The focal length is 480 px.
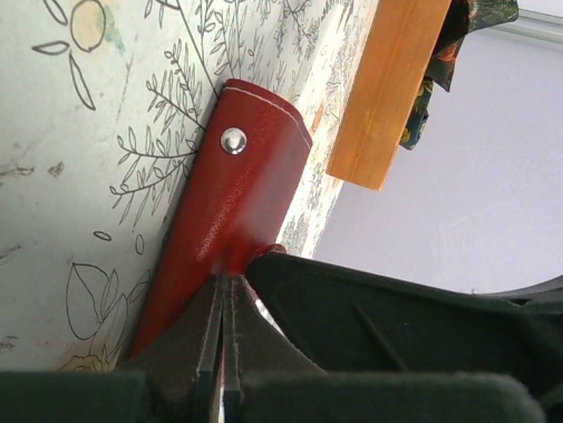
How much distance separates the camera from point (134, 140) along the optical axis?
0.313 ft

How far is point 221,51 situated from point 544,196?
0.67 metres

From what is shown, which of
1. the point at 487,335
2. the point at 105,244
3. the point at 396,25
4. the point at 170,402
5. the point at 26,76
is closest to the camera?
the point at 170,402

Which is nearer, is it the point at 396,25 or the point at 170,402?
the point at 170,402

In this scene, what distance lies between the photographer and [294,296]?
153 mm

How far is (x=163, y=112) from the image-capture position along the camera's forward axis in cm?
10.3

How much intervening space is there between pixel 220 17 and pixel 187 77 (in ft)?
0.06

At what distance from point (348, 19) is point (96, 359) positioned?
23.1 cm

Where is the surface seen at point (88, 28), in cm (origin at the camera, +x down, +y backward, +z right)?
(-2.8, -7.1, -3.0)

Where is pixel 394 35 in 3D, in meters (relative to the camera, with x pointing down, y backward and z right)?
(-0.132, -0.373, 0.083)

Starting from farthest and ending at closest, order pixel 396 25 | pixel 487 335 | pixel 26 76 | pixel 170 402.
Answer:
pixel 396 25, pixel 487 335, pixel 26 76, pixel 170 402

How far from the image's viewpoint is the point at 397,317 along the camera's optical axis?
14.9 cm

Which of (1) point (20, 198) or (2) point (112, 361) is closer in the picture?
(1) point (20, 198)

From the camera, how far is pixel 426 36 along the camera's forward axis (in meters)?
0.37

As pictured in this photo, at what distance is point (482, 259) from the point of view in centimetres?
66.2

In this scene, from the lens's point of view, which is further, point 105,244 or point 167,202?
point 167,202

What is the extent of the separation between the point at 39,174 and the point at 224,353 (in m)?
0.04

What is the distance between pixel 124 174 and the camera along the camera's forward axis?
0.10 meters

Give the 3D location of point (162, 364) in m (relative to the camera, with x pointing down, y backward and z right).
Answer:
(0.025, -0.077, -0.020)

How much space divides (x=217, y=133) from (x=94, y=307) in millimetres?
55

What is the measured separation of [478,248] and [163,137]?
0.63 metres

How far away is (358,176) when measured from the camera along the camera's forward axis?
411 mm

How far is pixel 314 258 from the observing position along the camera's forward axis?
67.1 centimetres
